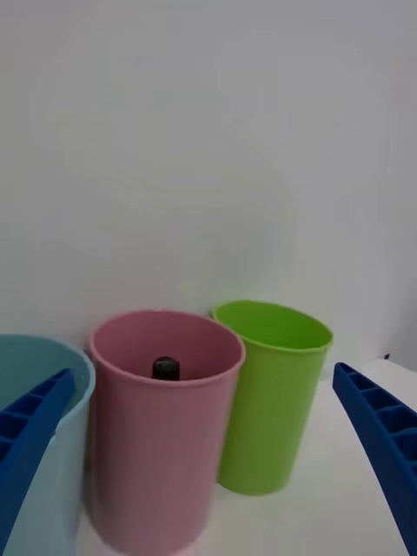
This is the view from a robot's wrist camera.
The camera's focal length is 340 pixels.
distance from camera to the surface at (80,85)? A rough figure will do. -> Around 317 mm
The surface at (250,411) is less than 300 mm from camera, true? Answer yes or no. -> No
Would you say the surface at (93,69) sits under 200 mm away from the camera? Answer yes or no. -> No
